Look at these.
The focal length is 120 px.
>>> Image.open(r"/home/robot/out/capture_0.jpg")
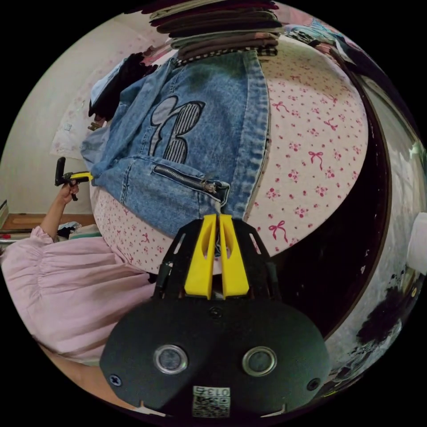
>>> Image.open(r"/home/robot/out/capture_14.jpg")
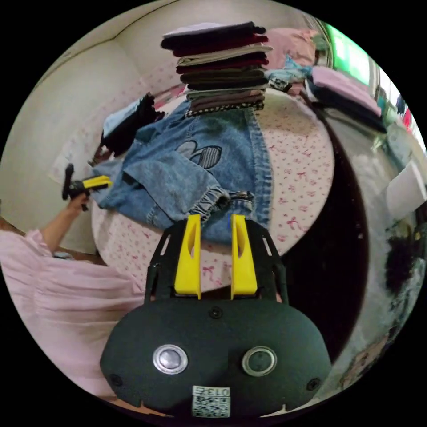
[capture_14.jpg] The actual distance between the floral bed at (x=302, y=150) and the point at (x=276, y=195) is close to 7.6 inches.
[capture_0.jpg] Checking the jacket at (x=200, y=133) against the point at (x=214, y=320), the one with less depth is the point at (x=214, y=320).
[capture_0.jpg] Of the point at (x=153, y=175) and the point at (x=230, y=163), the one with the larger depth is the point at (x=153, y=175).
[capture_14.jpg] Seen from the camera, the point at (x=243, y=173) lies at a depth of 12.1 inches.
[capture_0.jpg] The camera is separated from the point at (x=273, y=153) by 7.0 inches.
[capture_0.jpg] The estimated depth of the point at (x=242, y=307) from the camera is 1.8 inches.
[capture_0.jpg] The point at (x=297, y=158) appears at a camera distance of 6.4 inches.
